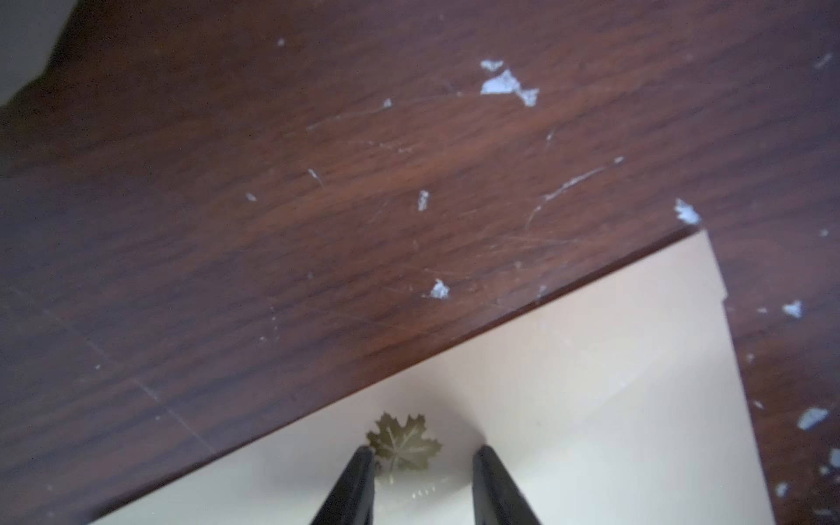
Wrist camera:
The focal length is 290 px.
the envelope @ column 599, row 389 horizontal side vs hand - right
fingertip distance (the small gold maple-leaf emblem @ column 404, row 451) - 6 millimeters
